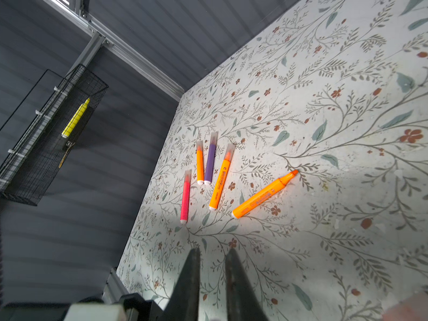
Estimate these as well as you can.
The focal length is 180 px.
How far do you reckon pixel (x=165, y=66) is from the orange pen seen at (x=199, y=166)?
I'd say 56 cm.
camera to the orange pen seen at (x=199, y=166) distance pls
44 cm or so.
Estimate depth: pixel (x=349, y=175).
The camera is 21 cm from pixel (x=349, y=175).
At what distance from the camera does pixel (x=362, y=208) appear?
That's 19 cm.
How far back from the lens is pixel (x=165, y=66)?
Looks like 78 cm.
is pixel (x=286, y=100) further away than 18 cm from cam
yes
